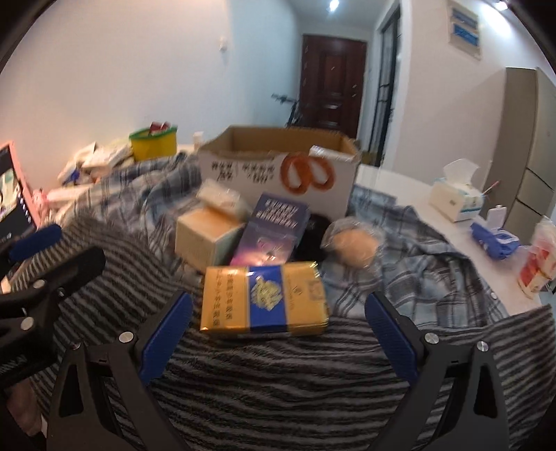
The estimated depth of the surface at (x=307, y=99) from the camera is 3.473 m.
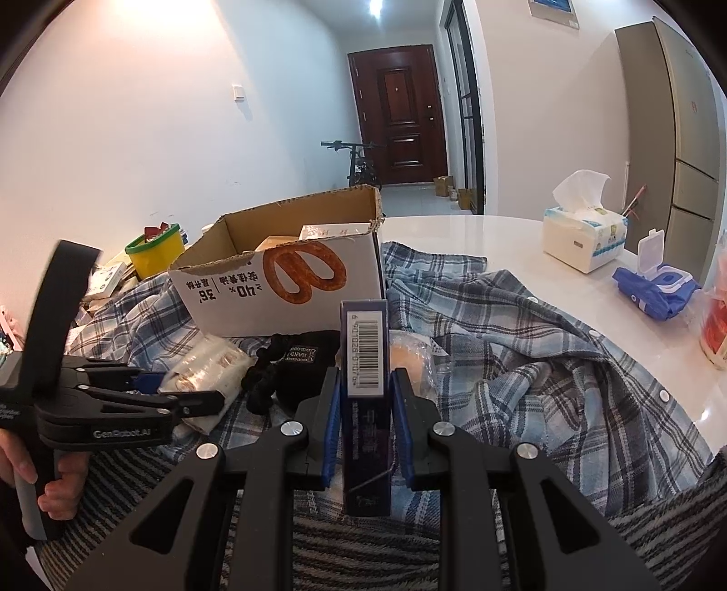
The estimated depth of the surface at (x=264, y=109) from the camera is 1.267 m.
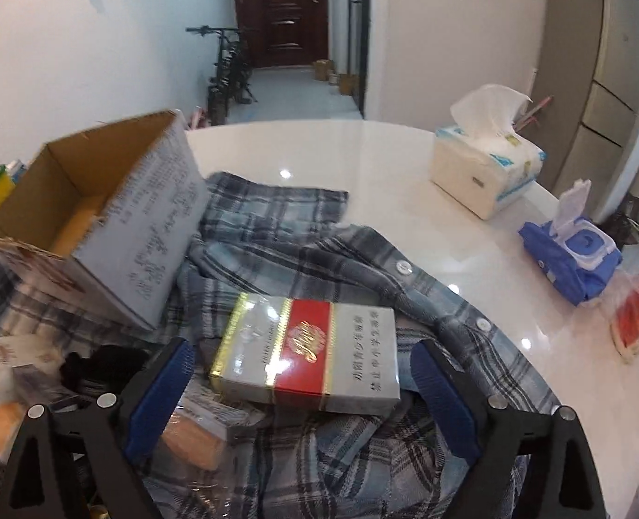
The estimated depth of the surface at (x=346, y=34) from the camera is 2.239 m.
